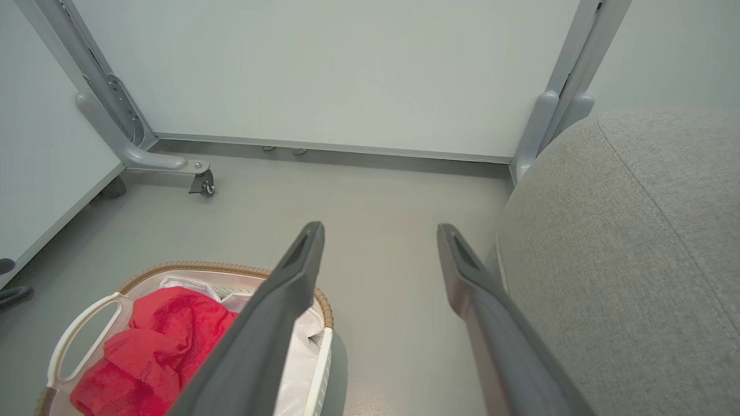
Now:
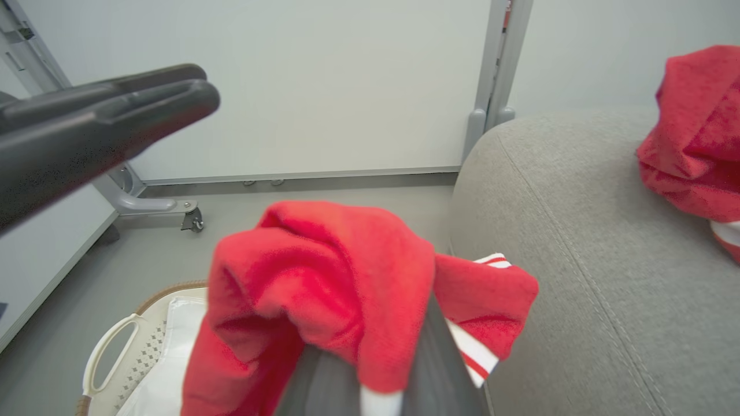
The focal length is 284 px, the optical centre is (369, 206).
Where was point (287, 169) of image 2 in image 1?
[311, 137]
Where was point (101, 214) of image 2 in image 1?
[106, 165]
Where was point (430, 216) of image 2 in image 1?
[468, 213]
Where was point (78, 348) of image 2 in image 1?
[67, 310]
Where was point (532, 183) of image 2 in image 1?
[667, 208]
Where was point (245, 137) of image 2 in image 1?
[268, 95]
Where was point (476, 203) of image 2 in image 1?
[560, 218]
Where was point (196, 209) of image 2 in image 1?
[208, 171]
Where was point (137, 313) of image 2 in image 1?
[121, 292]
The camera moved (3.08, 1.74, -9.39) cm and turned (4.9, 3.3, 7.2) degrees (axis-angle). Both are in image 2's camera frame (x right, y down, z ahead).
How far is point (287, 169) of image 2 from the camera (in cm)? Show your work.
Same point in image 1: (311, 137)
Lens distortion: small
Corrected for the turn = (311, 137) rotated by (-4.9, -3.3, -7.2) degrees = (288, 170)
Disparity in x = 288 - 287 = 1 px, too small to triangulate
Depth ≈ 78.8 cm
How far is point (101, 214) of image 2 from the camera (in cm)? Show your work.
Same point in image 1: (106, 165)
Lens distortion: too large to triangulate
Depth ≈ 68.0 cm
